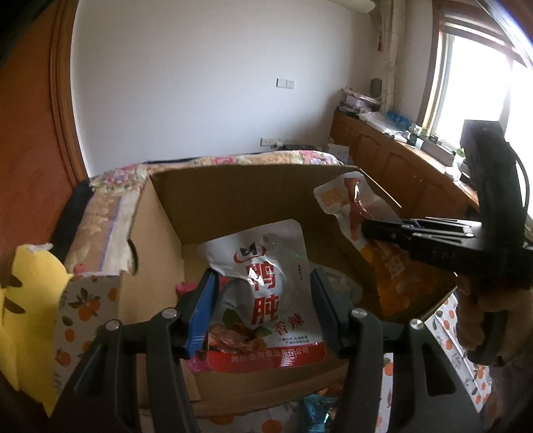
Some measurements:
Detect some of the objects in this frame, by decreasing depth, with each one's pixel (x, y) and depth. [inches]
1. wooden cabinet: [414, 179], 44.5 in
2. cardboard box: [177, 211], 10.0 in
3. clear plastic packet: [400, 279], 6.0 in
4. clear plastic packet: [264, 316], 4.1 in

